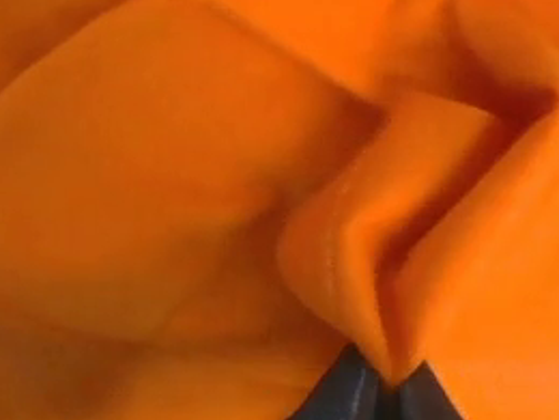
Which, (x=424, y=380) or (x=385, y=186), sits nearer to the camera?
(x=424, y=380)

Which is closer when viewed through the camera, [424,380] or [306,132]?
[424,380]

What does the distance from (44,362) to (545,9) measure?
0.107 m

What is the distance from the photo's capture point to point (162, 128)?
0.461 feet

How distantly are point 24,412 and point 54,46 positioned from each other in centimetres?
6.1

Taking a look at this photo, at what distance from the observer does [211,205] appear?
0.148m

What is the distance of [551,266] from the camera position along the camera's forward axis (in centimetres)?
15.3

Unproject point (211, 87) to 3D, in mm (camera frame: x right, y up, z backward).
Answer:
(-10, 20, -141)

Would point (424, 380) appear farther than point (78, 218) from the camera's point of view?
No

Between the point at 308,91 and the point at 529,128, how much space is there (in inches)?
1.59

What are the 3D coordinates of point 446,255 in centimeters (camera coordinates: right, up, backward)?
(2.9, -0.8, -14.3)

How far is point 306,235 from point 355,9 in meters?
0.039

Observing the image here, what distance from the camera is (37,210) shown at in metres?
0.138

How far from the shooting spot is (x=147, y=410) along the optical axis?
0.153 m

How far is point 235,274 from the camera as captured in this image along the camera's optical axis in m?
0.153

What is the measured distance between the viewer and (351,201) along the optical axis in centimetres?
14.2

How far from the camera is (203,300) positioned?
15.3 centimetres

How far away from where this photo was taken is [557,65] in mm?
148

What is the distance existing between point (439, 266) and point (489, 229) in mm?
11

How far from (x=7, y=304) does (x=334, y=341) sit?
0.057 m

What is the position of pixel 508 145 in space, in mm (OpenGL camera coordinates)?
(42, 12, -150)
